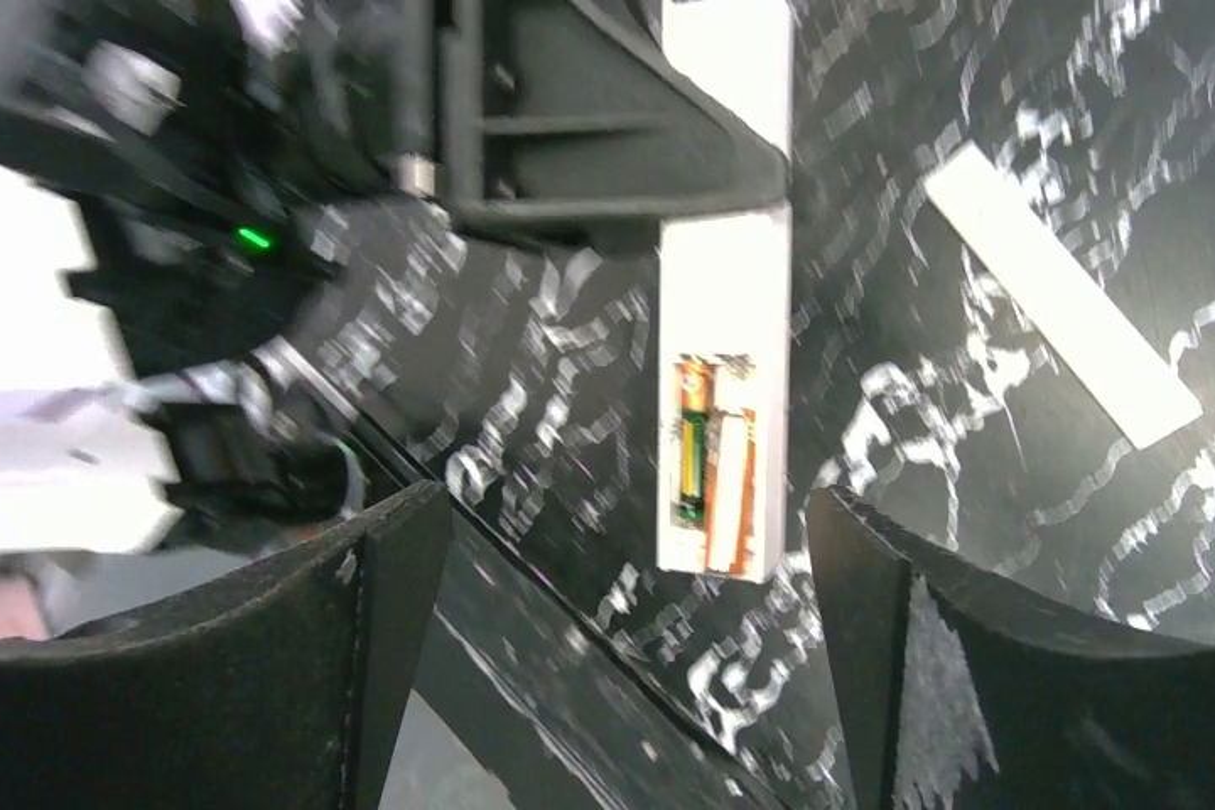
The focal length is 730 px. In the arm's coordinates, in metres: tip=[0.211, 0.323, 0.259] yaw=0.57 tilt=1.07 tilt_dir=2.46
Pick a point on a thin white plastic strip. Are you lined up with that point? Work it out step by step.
Thin white plastic strip: pixel (1121, 370)
Going straight down, the gripper lands at: (719, 497)
Offset right in the image ≈ 0.104 m
Offset up in the image ≈ 0.052 m
Image right, in the arm's axes = (cos(yaw), sin(yaw)) = (cos(0.57), sin(0.57)) = (0.842, 0.540)
Image up, in the arm's axes = (-sin(yaw), cos(yaw)) = (-0.540, 0.842)
Move = offset right × image right + offset up × image up = 0.104 × (0.842, 0.540) + 0.052 × (-0.540, 0.842) = (0.059, 0.100) m
Target = tip + move = (0.211, 0.323) + (0.059, 0.100) = (0.270, 0.423) m
Length of the move = √(0.059² + 0.100²) = 0.116 m
Lined up (within 0.02 m)? 0.116 ≥ 0.02, so no
